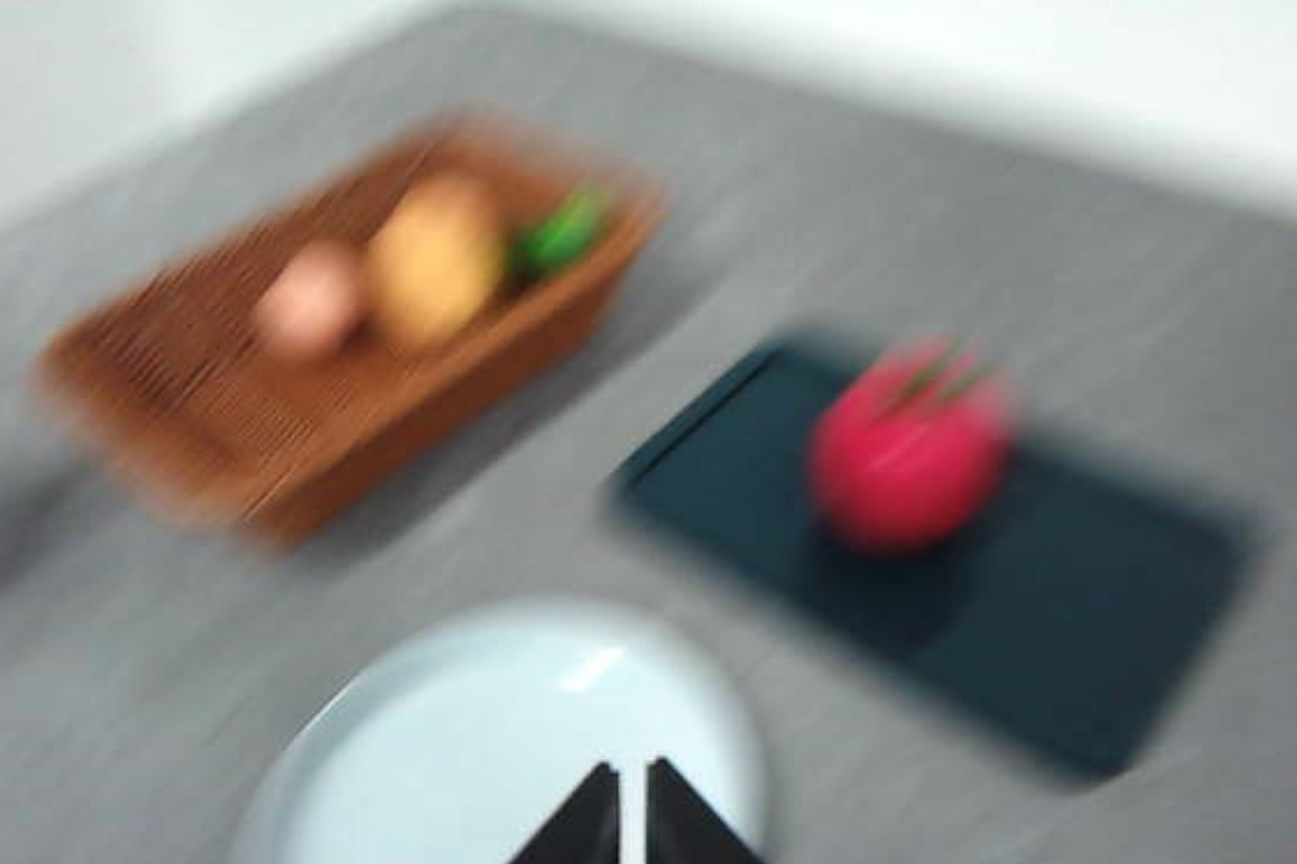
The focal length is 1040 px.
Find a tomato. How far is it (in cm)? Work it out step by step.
Location: (904, 450)
Edge pixels: (846, 390), (972, 516)
Apparent size = √((972 - 846)² + (516 - 390)²) = 178 px
Actual size ≈ 7.7 cm
Depth = focal length × actual size / apparent size = 1040 × 7.7 / 178 = 45.0 cm
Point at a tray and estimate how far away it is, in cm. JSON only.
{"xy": [1073, 596], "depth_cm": 45.6}
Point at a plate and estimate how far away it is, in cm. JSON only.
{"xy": [424, 800], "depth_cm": 41.2}
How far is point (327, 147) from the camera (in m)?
0.80
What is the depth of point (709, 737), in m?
0.41
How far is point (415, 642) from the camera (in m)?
0.47
